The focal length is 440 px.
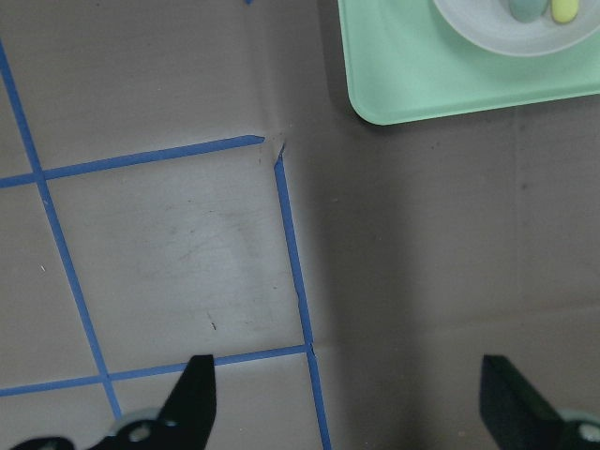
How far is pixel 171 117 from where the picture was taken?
424mm

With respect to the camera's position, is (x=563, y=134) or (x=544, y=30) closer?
(x=544, y=30)

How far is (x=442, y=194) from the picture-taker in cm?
45.2

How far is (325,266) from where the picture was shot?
0.472 m

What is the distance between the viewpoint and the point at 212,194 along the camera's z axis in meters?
0.447

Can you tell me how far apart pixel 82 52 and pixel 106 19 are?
39 millimetres

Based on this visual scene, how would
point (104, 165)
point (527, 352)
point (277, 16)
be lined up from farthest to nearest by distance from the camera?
point (527, 352) > point (104, 165) > point (277, 16)

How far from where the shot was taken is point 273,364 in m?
0.504

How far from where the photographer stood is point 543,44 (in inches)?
16.05

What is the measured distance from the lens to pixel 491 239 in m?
0.467

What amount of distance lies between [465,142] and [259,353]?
31.9 centimetres

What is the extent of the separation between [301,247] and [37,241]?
277 millimetres

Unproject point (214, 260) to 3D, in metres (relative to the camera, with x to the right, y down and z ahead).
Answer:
(-0.100, 0.038, 0.467)

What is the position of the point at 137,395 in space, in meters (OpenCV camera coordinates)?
(-0.200, 0.200, 0.512)

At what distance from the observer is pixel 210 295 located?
1.569 ft

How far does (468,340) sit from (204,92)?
0.391 meters

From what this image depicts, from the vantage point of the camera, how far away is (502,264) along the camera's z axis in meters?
0.475

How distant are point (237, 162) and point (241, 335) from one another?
19.4 centimetres

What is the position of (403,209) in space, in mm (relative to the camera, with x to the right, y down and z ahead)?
(99, -16, 456)

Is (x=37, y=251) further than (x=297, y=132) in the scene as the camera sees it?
Yes

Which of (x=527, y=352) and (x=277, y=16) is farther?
(x=527, y=352)

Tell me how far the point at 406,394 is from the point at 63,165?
452mm

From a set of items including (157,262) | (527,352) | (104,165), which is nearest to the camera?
(104,165)
